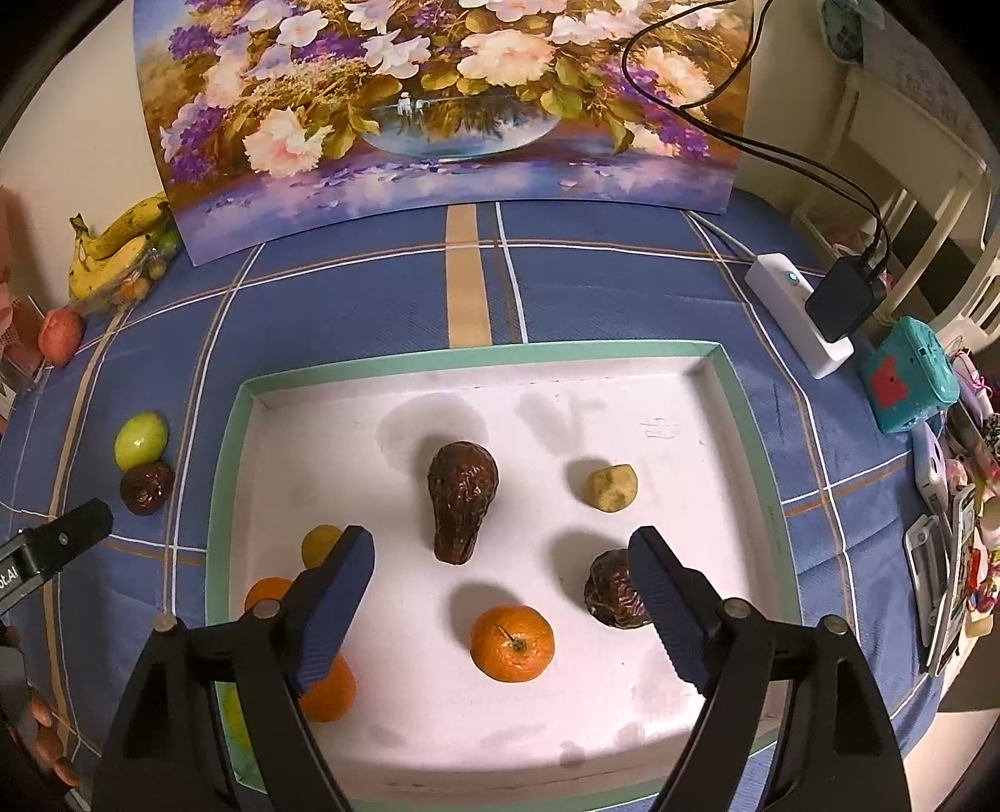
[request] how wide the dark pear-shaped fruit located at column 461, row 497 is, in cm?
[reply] 2.9 centimeters
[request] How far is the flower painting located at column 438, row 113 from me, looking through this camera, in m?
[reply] 0.236 meters
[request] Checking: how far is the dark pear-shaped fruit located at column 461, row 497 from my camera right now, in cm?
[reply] 16.3 centimeters
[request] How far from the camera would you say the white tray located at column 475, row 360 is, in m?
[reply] 0.203 meters
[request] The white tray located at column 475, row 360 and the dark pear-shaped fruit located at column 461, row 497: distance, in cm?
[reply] 7.8 centimeters
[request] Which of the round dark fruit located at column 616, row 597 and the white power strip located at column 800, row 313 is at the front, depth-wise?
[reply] The round dark fruit
